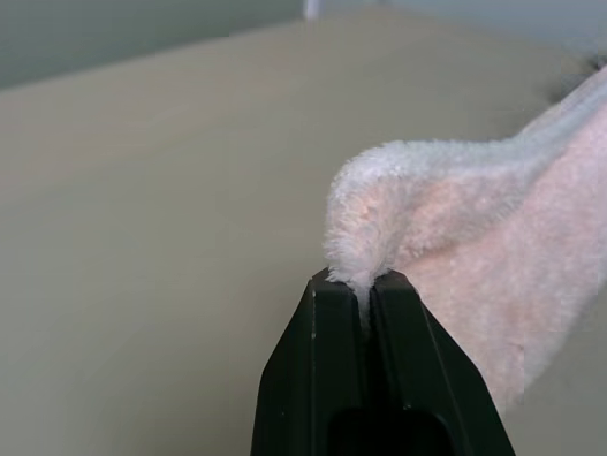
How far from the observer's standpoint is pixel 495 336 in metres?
0.12

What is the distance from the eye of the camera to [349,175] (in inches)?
3.53

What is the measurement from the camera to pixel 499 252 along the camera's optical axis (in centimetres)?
11.4

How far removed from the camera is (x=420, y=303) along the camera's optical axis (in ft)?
0.25

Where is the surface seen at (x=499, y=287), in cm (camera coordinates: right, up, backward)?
(5.0, -1.5, -11.6)

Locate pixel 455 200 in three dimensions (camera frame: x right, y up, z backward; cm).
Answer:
(3.2, 0.6, -9.6)

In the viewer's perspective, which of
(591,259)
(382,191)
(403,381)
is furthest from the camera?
(591,259)

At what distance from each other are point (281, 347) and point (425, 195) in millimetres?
43

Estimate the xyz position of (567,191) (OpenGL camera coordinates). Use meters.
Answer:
(0.074, 0.010, -0.127)

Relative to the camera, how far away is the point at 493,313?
11.5 centimetres

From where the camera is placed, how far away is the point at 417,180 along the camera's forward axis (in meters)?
0.09

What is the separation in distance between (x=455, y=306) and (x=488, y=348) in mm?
15

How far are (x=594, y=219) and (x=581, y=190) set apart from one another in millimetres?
11

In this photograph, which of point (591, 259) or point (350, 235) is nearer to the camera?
point (350, 235)

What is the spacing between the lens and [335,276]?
81 mm

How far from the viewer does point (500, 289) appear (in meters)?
0.12

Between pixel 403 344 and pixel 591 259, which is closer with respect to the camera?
pixel 403 344

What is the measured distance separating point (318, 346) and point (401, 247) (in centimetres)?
3.9

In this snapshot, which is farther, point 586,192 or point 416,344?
point 586,192

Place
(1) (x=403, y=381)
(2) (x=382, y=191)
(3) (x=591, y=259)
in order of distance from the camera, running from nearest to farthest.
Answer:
1. (1) (x=403, y=381)
2. (2) (x=382, y=191)
3. (3) (x=591, y=259)

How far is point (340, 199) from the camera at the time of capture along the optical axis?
8.8 centimetres

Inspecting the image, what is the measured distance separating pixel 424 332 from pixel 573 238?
8.3 cm
